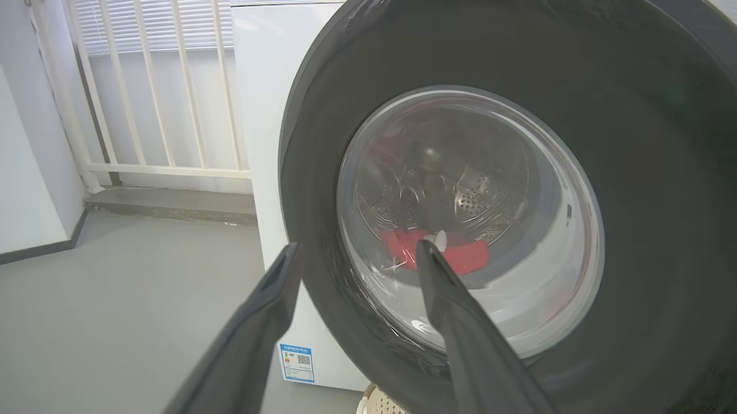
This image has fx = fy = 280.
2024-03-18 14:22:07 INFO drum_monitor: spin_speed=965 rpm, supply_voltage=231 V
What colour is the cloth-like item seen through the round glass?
Red
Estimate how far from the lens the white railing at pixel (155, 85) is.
Approx. 4.0 ft
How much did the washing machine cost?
The photo doesn't show a price, so I can't tell what it cost.
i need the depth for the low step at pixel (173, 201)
Approx. 4.8 ft
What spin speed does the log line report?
The log line reports a spin speed of 965 rpm.
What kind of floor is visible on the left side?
A smooth, plain grey floor
